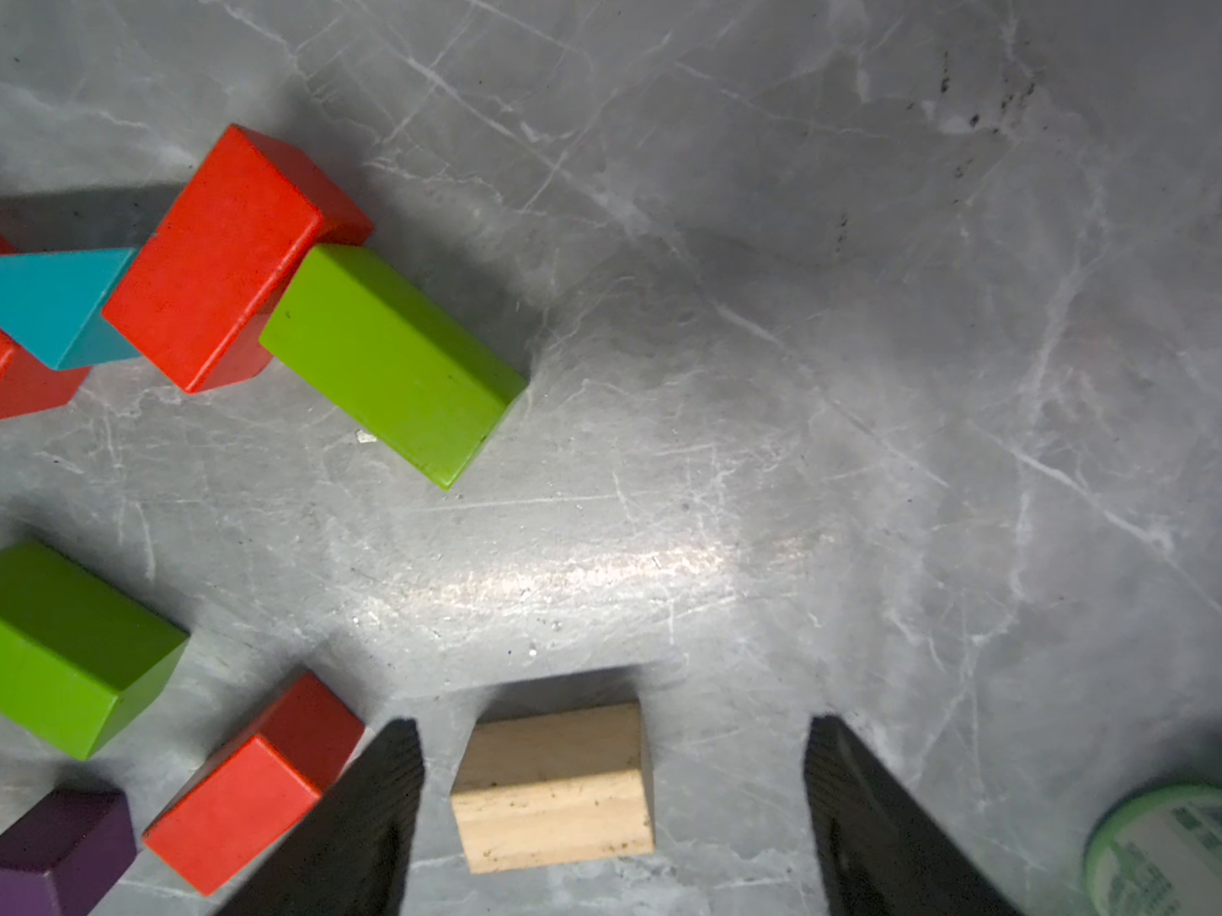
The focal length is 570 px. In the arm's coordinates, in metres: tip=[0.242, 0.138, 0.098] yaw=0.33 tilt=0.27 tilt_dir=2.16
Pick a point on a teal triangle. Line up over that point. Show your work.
Teal triangle: at (41, 295)
Going straight down, the gripper lands at: (609, 537)
Gap right in the image ≈ -0.146 m
Gap up in the image ≈ 0.070 m
Image right, in the arm's axes = (cos(yaw), sin(yaw)) = (cos(0.33), sin(0.33)) = (0.946, 0.324)
Image up, in the arm's axes = (-sin(yaw), cos(yaw)) = (-0.324, 0.946)
Move = gap right × image right + gap up × image up = -0.146 × (0.946, 0.324) + 0.070 × (-0.324, 0.946) = (-0.161, 0.019) m
New position = tip + move = (0.242, 0.138) + (-0.161, 0.019) = (0.081, 0.157) m
Length of the move = √((-0.161)² + 0.019²) = 0.162 m
Already lined up (within 0.02 m)? 0.162 ≥ 0.02, so no
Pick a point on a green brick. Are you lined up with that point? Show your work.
Green brick: at (29, 635)
Going straight down, the gripper lands at: (609, 537)
Gap right in the image ≈ -0.173 m
Gap up in the image ≈ -0.022 m
Image right, in the arm's axes = (cos(yaw), sin(yaw)) = (cos(0.33), sin(0.33)) = (0.946, 0.324)
Image up, in the arm's axes = (-sin(yaw), cos(yaw)) = (-0.324, 0.946)
Move = gap right × image right + gap up × image up = -0.173 × (0.946, 0.324) + (-0.022) × (-0.324, 0.946) = (-0.157, -0.077) m
New position = tip + move = (0.242, 0.138) + (-0.157, -0.077) = (0.085, 0.061) m
Length of the move = √((-0.157)² + (-0.077)²) = 0.175 m
Lined up (within 0.02 m)? 0.175 ≥ 0.02, so no
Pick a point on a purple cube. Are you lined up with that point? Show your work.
Purple cube: at (41, 876)
Going straight down, the gripper lands at: (609, 537)
Gap right in the image ≈ -0.187 m
Gap up in the image ≈ -0.106 m
Image right, in the arm's axes = (cos(yaw), sin(yaw)) = (cos(0.33), sin(0.33)) = (0.946, 0.324)
Image up, in the arm's axes = (-sin(yaw), cos(yaw)) = (-0.324, 0.946)
Move = gap right × image right + gap up × image up = -0.187 × (0.946, 0.324) + (-0.106) × (-0.324, 0.946) = (-0.143, -0.161) m
New position = tip + move = (0.242, 0.138) + (-0.143, -0.161) = (0.099, -0.023) m
Length of the move = √((-0.143)² + (-0.161)²) = 0.215 m
Lined up (within 0.02 m)? 0.215 ≥ 0.02, so no
